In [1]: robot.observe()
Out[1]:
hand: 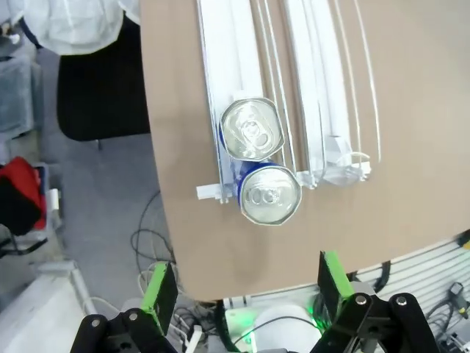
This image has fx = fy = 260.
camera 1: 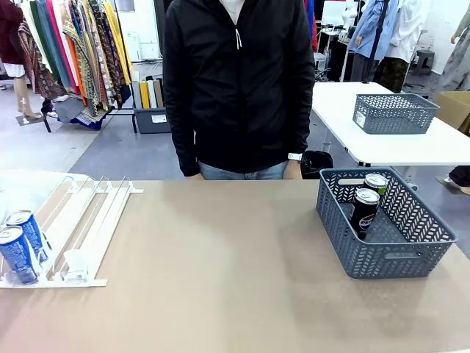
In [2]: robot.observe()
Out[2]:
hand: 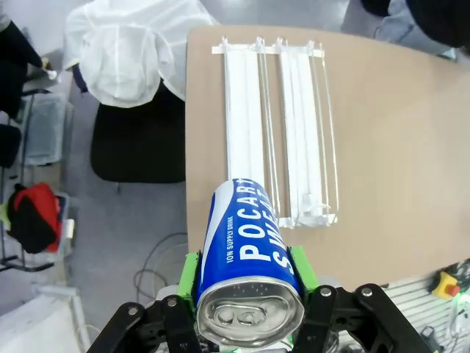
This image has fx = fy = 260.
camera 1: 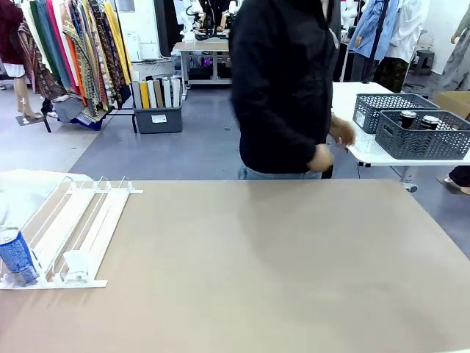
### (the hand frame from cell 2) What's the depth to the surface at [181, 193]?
Roughly 1.409 m.

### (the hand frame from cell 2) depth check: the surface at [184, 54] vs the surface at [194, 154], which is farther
The surface at [184, 54].

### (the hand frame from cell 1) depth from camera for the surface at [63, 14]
Roughly 0.469 m.

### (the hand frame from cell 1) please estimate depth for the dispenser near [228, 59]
Roughly 0.310 m.

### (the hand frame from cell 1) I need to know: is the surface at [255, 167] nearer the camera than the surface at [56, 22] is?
Yep.

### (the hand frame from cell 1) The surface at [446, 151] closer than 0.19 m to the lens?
Nope.

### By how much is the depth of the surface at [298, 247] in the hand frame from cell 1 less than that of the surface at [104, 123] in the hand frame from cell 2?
0.588 m.

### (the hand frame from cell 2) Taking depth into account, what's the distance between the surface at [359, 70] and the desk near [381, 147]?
Roughly 0.186 m.

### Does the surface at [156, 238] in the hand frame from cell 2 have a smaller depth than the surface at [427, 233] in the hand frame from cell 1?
Nope.

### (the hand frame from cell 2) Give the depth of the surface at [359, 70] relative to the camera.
Roughly 0.535 m.

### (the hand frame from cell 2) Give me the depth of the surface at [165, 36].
Roughly 0.705 m.

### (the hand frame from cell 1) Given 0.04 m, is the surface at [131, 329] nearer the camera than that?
Nope.

